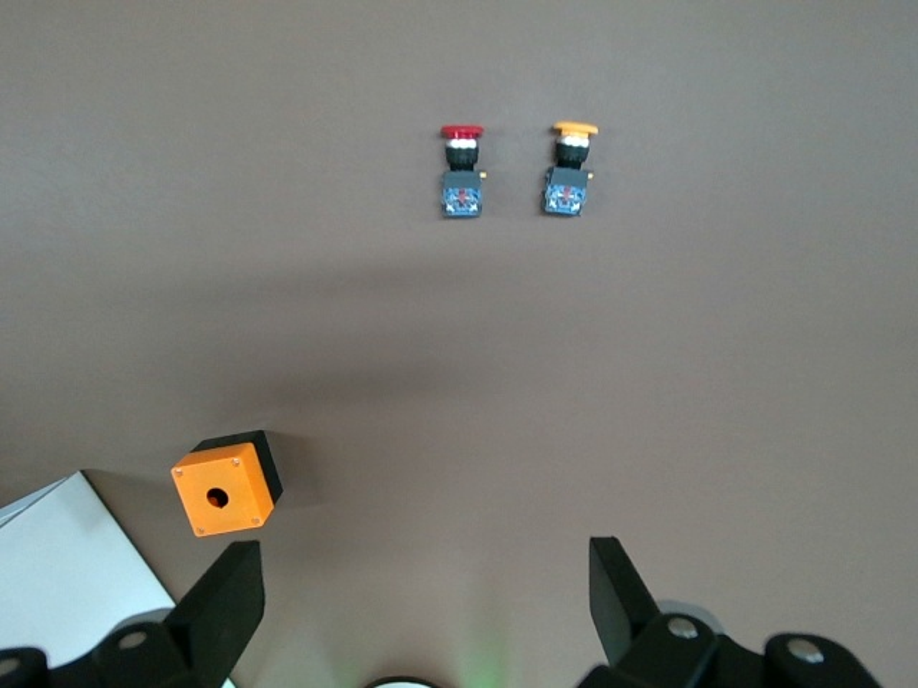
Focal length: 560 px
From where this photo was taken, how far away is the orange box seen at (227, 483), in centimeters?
approximately 53.2 centimeters

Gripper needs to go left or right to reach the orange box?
left

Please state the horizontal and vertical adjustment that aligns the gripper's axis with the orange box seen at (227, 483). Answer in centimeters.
21.2 centimeters left, then 11.5 centimeters down

